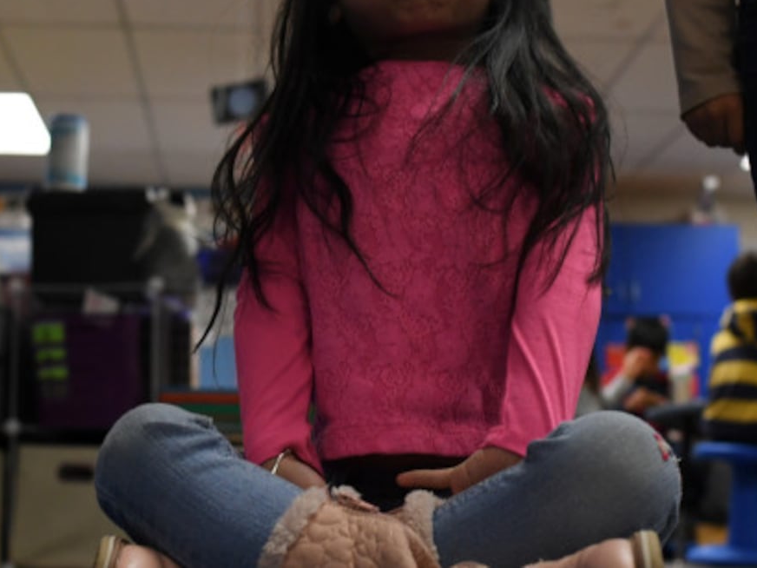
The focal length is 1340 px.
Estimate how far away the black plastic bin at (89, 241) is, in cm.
388.3
